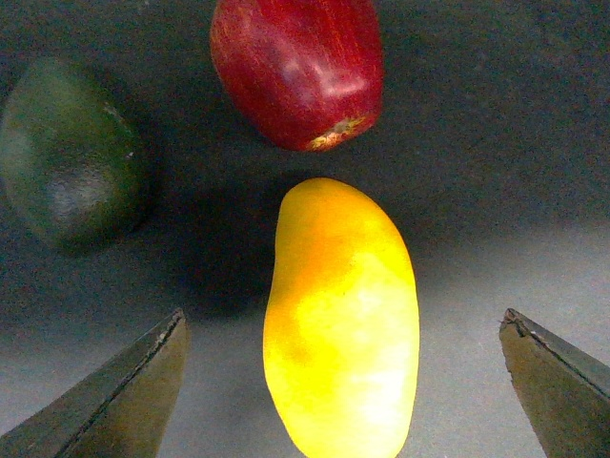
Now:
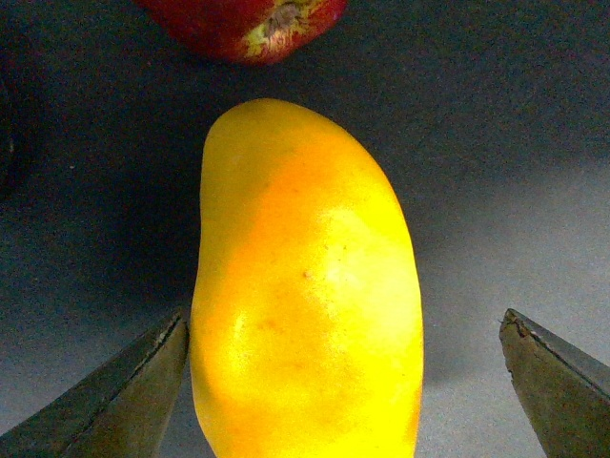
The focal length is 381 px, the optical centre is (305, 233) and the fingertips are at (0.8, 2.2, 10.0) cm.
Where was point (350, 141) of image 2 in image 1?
[376, 211]
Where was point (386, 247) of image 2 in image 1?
[396, 281]
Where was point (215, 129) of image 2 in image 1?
[288, 198]
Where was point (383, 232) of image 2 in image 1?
[395, 271]
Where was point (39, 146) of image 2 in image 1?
[160, 194]
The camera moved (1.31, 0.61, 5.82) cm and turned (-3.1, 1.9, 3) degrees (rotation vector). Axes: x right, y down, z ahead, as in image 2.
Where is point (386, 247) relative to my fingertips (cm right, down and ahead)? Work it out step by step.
In image 1: (396, 281)
Lens distortion: small, but the parallax is too slight for a reliable depth
Estimated depth ≈ 8.5 cm
Right of the camera = (x - centre x) * depth / focal length = (386 - 305) * 8.5 / 381 = 1.8 cm
Down from the camera = (y - centre y) * depth / focal length = (247 - 233) * 8.5 / 381 = 0.3 cm
Offset = (right, down, depth) - fingertips = (1.8, 0.3, 8.5) - (0.8, 2.2, 10.0) = (1.0, -1.9, -1.5) cm
Is that point where the fingertips would close? no
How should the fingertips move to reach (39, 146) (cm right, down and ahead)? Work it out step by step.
In image 1: (160, 194)
Lens distortion: small
Corrected for the turn = (160, 194) rotated by (3.1, -1.9, -3) degrees = (142, 181)
Parallax in x = 142 - 39 = 103 px
Pixels from centre = 142 - 305 = -163 px
Depth = (focal length * move right - pixels from centre * move ahead) / parallax = (381 * 1.31 - (-163) * 5.82) / 103 = (499.11 - (-948.66)) / 103 = 1447.77 / 103 = 14.1 cm
Right of the camera ≈ -10.0 cm
Down from the camera ≈ -3.3 cm
Offset = (right, down, depth) - fingertips = (-10.0, -3.3, 14.1) - (0.8, 2.2, 10.0) = (-10.8, -5.5, 4.1) cm
Is that point where the fingertips would close? no
